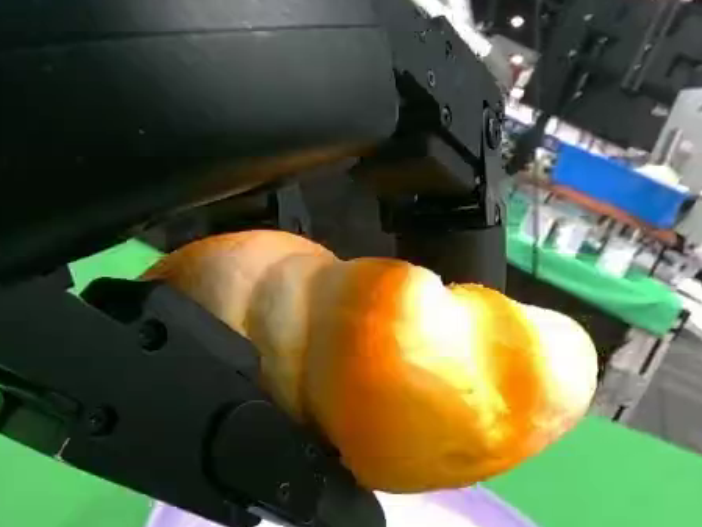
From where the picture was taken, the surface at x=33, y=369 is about 7 centimetres away.
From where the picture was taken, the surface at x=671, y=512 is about 42 centimetres away.
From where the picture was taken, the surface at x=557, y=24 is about 248 centimetres away.
